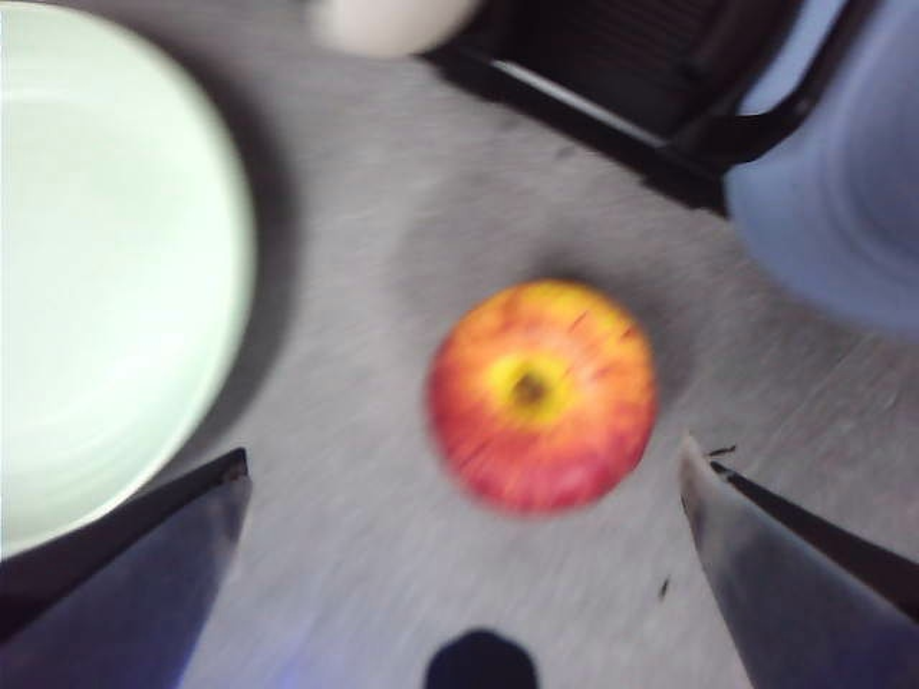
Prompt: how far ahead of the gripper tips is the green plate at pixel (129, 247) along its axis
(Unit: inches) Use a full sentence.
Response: Along where the gripper points, the separation between its tips and the green plate is 5.1 in.

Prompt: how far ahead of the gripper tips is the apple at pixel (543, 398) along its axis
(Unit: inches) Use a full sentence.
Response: Along where the gripper points, the separation between its tips and the apple at pixel (543, 398) is 2.0 in.

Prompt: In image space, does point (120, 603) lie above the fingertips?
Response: No.

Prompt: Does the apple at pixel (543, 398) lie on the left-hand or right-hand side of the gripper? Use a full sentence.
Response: To grasp the apple at pixel (543, 398), the jaws have to slide right.

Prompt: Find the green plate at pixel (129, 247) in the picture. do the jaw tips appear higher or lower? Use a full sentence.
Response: In the picture, the jaw tips appear lower than the green plate at pixel (129, 247).

